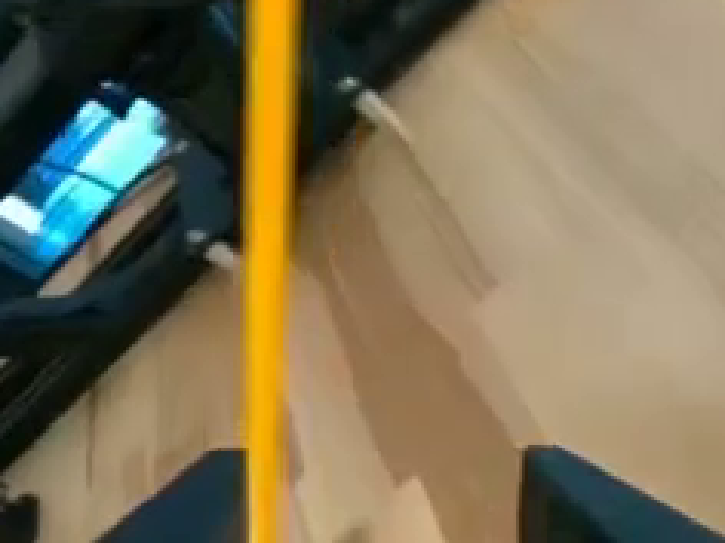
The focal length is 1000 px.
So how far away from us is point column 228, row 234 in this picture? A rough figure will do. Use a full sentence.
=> Along the camera's viewing axis, point column 228, row 234 is 20 inches out.
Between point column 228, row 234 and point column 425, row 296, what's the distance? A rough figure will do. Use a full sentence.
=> As the crow flies, point column 228, row 234 to point column 425, row 296 is 6 inches.
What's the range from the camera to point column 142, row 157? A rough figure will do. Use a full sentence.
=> From where the picture was taken, point column 142, row 157 is about 27 inches away.
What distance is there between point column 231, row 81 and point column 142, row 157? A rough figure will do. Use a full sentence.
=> The actual distance between point column 231, row 81 and point column 142, row 157 is close to 9 inches.
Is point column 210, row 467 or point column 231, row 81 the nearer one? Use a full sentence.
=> Of point column 210, row 467 and point column 231, row 81, the shallower in depth is point column 210, row 467.
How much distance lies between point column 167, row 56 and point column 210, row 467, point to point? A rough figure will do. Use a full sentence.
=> A string stretched from point column 167, row 56 to point column 210, row 467 would measure 16 inches.
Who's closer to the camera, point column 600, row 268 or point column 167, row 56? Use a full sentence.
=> Of point column 600, row 268 and point column 167, row 56, nearest the camera position is point column 600, row 268.
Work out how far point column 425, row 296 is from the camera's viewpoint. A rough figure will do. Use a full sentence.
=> Measured from the camera, point column 425, row 296 is 15 inches away.
